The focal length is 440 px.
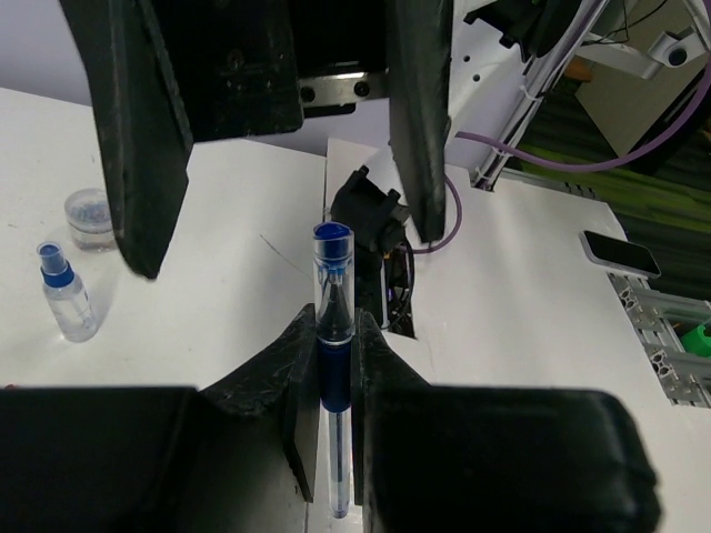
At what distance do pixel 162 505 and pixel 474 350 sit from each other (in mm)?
579

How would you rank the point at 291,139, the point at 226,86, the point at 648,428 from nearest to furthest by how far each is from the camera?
the point at 226,86
the point at 648,428
the point at 291,139

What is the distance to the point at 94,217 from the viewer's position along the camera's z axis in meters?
0.501

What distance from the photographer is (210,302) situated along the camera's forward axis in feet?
1.689

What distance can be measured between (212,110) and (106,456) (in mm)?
142

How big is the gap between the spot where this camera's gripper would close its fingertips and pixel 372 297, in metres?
0.420

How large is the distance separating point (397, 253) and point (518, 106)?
343 mm

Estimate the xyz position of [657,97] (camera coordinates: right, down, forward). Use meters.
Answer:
(1.887, -1.085, 2.699)

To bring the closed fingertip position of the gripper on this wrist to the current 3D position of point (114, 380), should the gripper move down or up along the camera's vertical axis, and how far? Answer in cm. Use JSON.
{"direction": "down", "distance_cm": 9.2}

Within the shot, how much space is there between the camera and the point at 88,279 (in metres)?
0.492

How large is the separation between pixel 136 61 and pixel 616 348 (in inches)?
28.43

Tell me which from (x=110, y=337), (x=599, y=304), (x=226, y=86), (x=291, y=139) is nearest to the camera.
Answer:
(x=226, y=86)

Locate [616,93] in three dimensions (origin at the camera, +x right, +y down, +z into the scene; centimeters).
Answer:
(183.5, -124.6, 304.0)

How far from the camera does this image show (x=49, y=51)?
658 millimetres

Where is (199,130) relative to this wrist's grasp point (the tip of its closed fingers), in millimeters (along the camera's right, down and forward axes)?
(-50, -67, 5)

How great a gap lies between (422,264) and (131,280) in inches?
15.36

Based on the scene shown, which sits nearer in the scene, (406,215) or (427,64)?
(427,64)

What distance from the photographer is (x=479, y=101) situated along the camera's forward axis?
0.444 metres

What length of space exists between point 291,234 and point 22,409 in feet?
1.949

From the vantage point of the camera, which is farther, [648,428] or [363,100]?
[648,428]

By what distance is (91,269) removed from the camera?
501mm

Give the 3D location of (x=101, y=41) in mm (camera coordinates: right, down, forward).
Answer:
(-58, -52, 99)

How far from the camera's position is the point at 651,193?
2787mm

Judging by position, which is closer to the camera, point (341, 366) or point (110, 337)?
point (341, 366)

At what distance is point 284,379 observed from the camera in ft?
0.282

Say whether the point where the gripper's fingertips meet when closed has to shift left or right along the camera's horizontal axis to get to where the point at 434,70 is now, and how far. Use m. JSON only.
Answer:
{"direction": "right", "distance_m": 0.025}

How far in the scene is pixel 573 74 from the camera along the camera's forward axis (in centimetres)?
332.2
